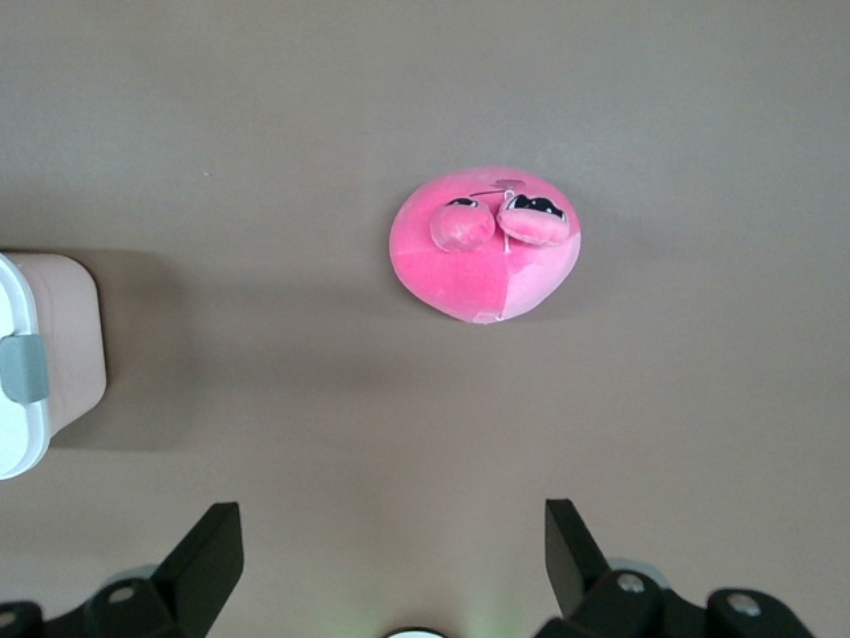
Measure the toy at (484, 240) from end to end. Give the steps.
Real size ≈ 16.4 cm
Edge pixels: (424, 301), (544, 180)
Size in the image = √((544 − 424)² + (301 − 180)²) = 170 px
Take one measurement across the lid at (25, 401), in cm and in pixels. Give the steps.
Real size ≈ 19.1 cm
Edge pixels: (25, 281), (25, 471)
Size in the image = 471 − 281 = 190 px
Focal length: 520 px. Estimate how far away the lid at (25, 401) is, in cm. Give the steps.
Distance = focal length × real size / size in the image = 520 × 19.1 / 190 = 52.3 cm
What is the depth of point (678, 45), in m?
0.534
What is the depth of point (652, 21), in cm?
53.1
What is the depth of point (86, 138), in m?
0.584
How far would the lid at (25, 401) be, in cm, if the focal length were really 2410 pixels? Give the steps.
Distance = focal length × real size / size in the image = 2410 × 19.1 / 190 = 242.3 cm
